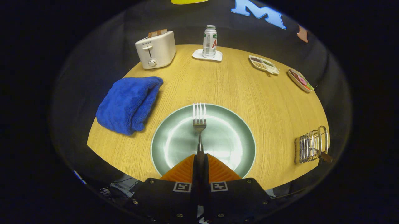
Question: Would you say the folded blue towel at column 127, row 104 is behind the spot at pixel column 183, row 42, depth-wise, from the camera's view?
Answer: no

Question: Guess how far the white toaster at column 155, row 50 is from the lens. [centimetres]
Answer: approx. 24.3 centimeters

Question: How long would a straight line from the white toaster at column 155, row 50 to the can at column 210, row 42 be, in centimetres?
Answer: approx. 21.2 centimeters

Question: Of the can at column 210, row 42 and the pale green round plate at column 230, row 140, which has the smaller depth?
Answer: the pale green round plate

